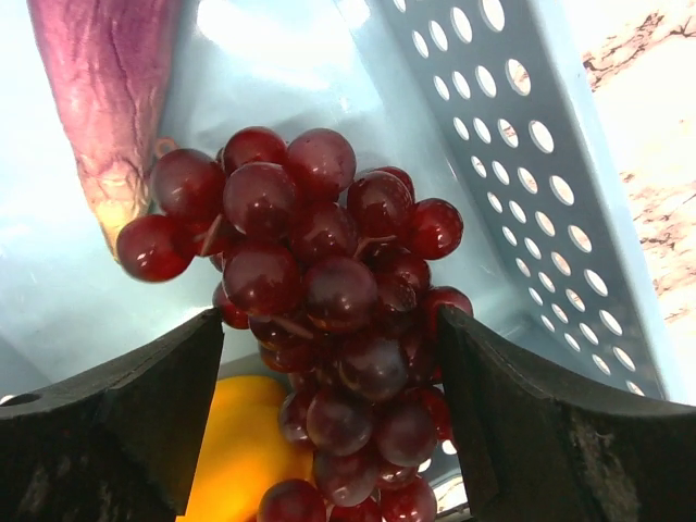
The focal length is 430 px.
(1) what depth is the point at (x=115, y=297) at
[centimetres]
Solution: 17.0 cm
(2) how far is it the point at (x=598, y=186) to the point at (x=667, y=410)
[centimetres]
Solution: 4.7 cm
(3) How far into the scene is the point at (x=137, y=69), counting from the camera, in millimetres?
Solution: 117 mm
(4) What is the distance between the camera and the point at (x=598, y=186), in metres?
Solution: 0.089 m
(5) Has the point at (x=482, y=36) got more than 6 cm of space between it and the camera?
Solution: yes
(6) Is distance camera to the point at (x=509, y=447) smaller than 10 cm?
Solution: yes
